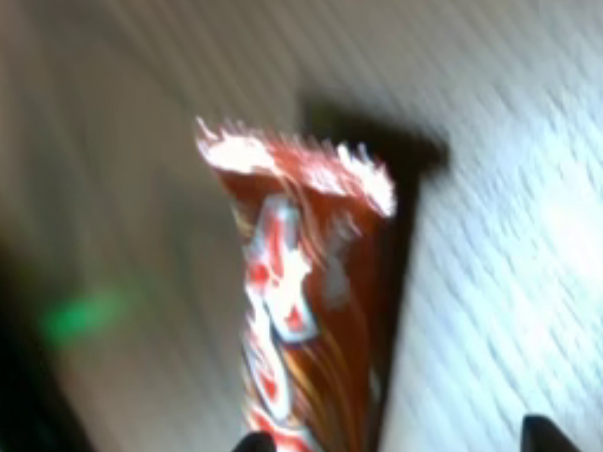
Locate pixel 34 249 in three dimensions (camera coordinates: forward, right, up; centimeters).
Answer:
(34.2, -11.3, -1.0)

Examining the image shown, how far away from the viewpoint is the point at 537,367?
172 millimetres

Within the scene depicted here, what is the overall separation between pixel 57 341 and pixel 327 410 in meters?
0.193

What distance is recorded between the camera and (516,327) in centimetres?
17.3

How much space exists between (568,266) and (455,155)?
35 millimetres

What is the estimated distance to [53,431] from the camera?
1.242ft

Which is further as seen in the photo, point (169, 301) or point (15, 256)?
point (15, 256)

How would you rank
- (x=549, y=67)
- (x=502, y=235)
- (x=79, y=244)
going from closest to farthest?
(x=549, y=67) < (x=502, y=235) < (x=79, y=244)

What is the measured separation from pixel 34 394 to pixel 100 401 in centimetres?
6.0

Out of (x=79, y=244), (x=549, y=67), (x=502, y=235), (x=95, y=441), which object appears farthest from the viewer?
(x=95, y=441)

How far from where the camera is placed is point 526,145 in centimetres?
15.7

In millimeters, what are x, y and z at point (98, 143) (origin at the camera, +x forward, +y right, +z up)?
(280, -71, 30)

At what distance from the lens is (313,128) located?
0.658 feet

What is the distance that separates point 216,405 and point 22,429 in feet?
0.482

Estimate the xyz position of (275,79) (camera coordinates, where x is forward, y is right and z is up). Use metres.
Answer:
(0.205, -0.006, 0.039)

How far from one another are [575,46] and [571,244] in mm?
41

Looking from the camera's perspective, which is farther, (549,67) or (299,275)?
(299,275)

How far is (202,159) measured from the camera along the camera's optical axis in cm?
23.9

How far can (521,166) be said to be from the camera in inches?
6.26

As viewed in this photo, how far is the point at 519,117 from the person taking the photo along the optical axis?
0.156 meters

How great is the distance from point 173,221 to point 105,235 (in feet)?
0.156

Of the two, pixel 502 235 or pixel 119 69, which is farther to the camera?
pixel 119 69

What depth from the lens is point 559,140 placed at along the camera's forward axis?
15.1cm
